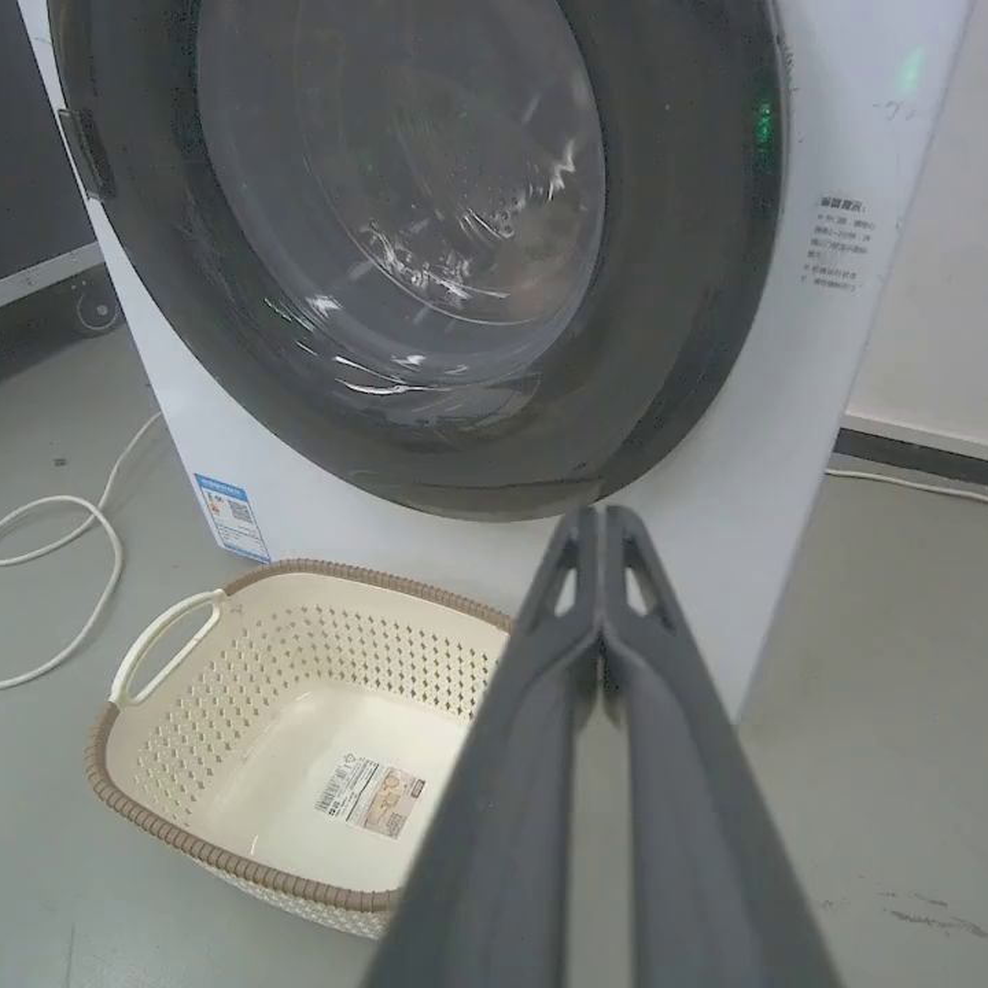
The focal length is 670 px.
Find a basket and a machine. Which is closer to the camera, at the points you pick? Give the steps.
Basket: pixel (273, 756), depth ≈ 60.3 cm
Machine: pixel (498, 228), depth ≈ 45.8 cm
Comparison: 45.8 < 60.3
Closer: machine
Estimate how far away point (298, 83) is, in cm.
44.2
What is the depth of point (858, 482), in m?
0.967
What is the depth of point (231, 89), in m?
0.447
